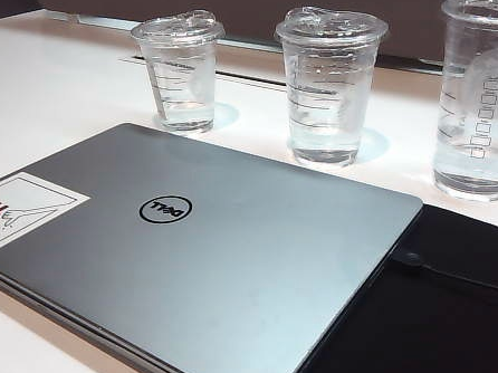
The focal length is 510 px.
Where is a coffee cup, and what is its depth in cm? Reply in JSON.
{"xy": [180, 69], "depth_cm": 51.2}
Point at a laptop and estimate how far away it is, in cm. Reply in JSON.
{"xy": [187, 248], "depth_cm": 33.9}
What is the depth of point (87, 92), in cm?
68.7
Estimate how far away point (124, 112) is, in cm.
62.0
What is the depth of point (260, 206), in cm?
37.9
